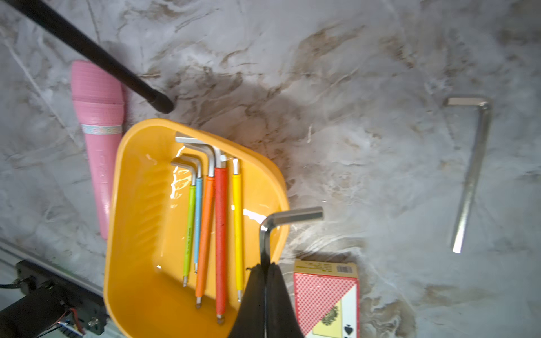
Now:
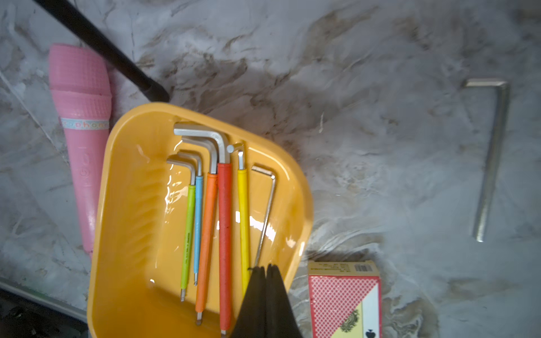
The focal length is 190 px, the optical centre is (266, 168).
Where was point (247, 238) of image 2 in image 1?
[241, 235]
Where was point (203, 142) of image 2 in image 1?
[202, 148]
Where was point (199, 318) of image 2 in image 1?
[198, 302]
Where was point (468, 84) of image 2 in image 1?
[450, 102]
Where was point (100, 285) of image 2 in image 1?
[113, 268]
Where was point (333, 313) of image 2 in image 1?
[315, 307]
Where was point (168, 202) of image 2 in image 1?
[172, 199]
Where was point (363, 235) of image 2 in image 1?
[346, 239]
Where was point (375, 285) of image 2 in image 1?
[353, 285]
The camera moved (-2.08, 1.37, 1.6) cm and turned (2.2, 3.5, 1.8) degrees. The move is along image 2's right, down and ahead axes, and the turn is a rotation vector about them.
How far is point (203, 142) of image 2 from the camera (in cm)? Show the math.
In image 1: (202, 148)
Lens distortion: small
Corrected for the turn = (202, 148) rotated by (-2.2, -3.5, -1.8) degrees = (189, 157)
Parallax in y = 157 - 142 = 15 px
Pixels from centre = 157 - 168 = -11 px
Depth = (focal length · move down - pixels from centre · move ahead) / parallax = (190 · 1.37 - (-11) · 1.6) / 15 = (260.3 - (-17.6)) / 15 = 277.9 / 15 = 18.5 cm
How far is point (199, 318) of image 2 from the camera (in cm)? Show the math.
In image 1: (198, 302)
Lens distortion: small, but non-square pixels can throw off triangulation
Estimated depth ≈ 22.2 cm
